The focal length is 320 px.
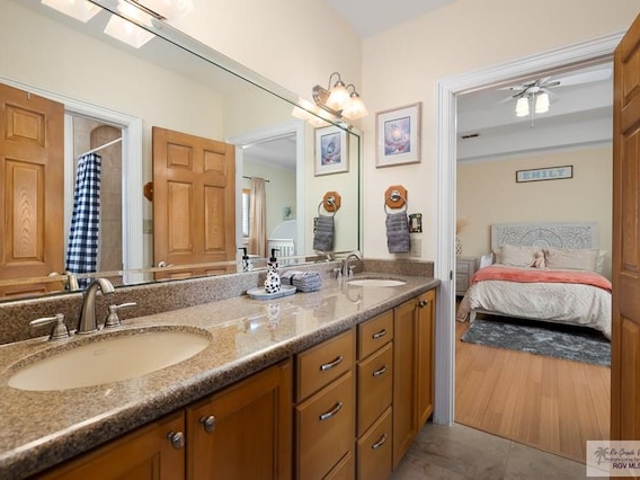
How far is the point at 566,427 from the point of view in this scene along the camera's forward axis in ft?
6.43

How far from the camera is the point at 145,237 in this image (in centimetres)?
116

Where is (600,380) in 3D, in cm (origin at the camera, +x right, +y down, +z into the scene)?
(219, 110, 255)

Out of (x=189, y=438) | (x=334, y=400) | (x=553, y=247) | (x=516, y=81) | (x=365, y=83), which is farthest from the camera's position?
(x=553, y=247)

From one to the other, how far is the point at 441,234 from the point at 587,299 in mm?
2680

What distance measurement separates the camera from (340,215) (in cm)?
230

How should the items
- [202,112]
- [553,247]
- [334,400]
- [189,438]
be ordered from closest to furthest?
[189,438], [334,400], [202,112], [553,247]

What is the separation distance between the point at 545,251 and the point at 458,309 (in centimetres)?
170

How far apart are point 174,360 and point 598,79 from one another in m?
4.80

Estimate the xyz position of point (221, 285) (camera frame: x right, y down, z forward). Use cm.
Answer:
(-43, 20, 137)

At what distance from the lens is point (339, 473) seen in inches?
43.8

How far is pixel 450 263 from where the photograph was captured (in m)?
2.05

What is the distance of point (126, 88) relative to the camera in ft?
3.59

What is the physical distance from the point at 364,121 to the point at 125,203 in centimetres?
179

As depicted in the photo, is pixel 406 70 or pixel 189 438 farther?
pixel 406 70

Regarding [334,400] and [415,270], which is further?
[415,270]

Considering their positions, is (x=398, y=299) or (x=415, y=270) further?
(x=415, y=270)

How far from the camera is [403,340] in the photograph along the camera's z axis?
1569 mm

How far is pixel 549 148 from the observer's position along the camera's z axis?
5062mm

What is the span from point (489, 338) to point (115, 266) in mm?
3647

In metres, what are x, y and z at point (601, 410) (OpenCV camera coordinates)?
(1.84, 1.12, 2.14)

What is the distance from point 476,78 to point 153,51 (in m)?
1.75

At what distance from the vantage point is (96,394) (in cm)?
55
